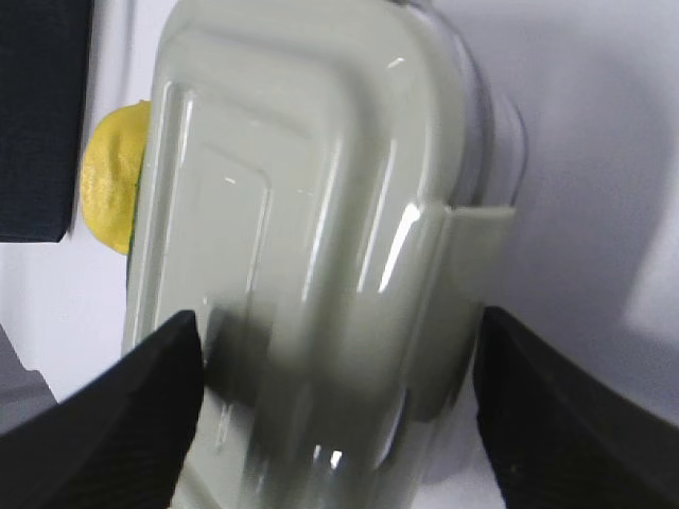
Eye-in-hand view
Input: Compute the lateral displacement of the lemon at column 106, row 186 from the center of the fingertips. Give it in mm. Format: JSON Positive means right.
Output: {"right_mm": -87}
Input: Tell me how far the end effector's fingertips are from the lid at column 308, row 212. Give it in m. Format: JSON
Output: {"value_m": 0.045}
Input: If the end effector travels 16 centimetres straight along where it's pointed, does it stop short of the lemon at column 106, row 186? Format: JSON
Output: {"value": false}
